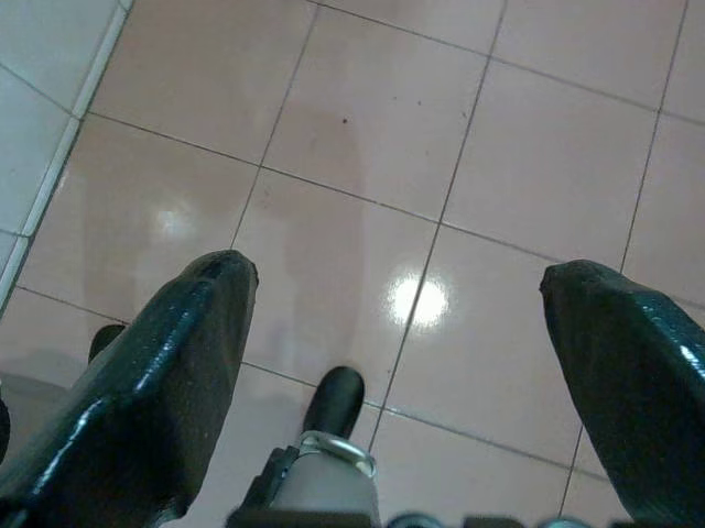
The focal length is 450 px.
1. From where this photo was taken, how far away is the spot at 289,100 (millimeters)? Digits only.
715
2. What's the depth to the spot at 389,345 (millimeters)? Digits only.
669
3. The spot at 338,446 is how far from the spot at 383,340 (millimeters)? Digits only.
318
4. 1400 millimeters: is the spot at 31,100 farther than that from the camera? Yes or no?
no
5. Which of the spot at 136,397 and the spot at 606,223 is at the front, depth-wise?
spot at 136,397
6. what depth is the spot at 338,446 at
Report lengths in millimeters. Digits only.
359
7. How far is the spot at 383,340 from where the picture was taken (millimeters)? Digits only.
670
